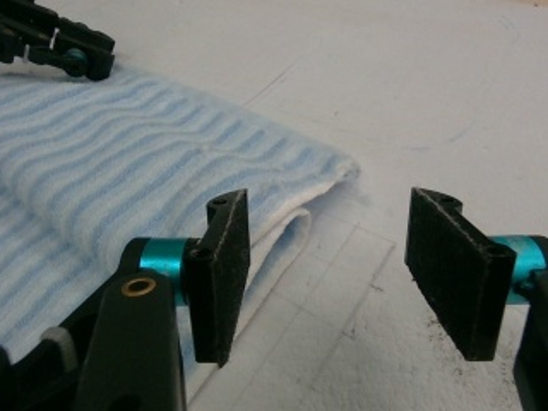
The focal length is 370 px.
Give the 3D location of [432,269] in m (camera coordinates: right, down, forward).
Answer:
(0.039, 0.016, 0.090)

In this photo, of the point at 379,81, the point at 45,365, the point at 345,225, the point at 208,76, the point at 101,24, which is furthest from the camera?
the point at 101,24

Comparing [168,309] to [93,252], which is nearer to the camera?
[168,309]

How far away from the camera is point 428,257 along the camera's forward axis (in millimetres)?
91

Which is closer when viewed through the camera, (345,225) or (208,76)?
(345,225)

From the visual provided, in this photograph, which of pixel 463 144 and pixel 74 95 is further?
pixel 74 95

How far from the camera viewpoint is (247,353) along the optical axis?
14.5 centimetres

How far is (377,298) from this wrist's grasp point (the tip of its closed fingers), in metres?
0.06

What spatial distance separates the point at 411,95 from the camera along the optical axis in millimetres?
232

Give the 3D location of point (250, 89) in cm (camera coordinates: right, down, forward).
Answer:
(-1.6, -8.2, 26.4)

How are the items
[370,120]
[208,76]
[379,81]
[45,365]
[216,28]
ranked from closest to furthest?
[45,365] → [370,120] → [379,81] → [208,76] → [216,28]

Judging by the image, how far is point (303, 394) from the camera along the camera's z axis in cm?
13.2

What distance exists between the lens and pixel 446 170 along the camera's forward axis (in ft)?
0.62

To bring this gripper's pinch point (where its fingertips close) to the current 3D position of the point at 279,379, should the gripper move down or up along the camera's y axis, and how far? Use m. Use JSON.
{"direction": "down", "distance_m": 0.058}

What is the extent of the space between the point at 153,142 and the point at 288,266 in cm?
11.4

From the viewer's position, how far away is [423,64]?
0.827 feet

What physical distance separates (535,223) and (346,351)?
10.3cm

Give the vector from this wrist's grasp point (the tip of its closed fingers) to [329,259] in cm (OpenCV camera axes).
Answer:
(1.1, 1.8, 5.4)

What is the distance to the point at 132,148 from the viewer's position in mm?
220

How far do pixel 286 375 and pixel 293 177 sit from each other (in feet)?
0.31

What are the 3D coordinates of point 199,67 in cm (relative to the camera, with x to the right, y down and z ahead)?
(-5.8, -10.8, 29.5)

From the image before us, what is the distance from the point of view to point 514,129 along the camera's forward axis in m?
0.20

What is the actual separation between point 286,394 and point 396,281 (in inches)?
2.46

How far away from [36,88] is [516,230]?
1.023ft

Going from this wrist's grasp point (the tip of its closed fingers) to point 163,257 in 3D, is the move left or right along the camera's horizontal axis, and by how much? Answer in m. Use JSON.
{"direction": "left", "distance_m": 0.037}

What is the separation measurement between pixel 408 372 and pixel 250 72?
0.742 feet

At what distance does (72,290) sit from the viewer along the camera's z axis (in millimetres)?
178
